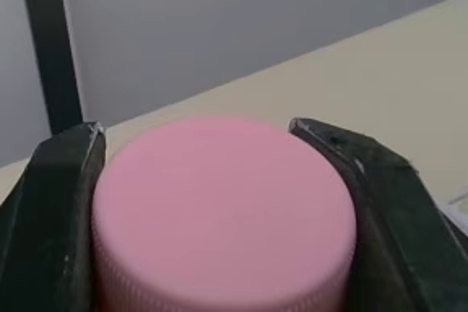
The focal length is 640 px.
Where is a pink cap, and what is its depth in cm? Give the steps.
Location: (223, 220)
Edge pixels: (96, 260), (350, 260)
Size in the image = 350 − 96 = 254 px
Actual size ≈ 2.8 cm
Depth = focal length × actual size / size in the image = 640 × 2.8 / 254 = 7.1 cm
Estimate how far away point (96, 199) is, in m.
0.08
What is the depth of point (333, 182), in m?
0.08
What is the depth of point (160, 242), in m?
0.07
